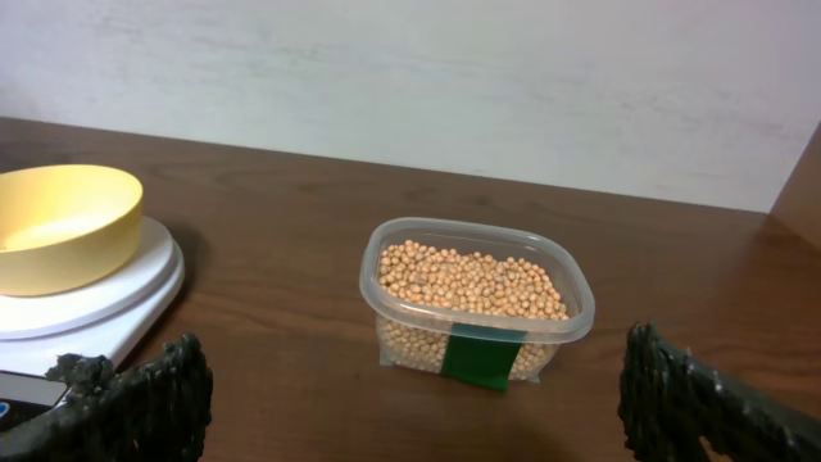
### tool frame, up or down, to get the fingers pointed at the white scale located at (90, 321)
down

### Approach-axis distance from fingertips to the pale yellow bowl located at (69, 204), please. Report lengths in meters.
approx. 0.23 m

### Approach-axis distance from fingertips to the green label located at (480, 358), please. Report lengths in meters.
approx. 0.15 m

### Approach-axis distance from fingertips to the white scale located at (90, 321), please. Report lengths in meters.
approx. 0.15 m

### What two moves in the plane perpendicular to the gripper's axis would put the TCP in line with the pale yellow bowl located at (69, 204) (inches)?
left by 10 in / down by 2 in

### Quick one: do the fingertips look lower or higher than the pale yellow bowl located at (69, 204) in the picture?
lower

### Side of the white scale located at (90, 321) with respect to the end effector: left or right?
left

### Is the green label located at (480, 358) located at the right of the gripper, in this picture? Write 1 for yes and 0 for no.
1

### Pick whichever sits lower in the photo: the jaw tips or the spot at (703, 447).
the spot at (703, 447)

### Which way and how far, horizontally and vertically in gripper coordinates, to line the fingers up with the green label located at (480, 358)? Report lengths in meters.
right by 0.05 m / down by 0.12 m

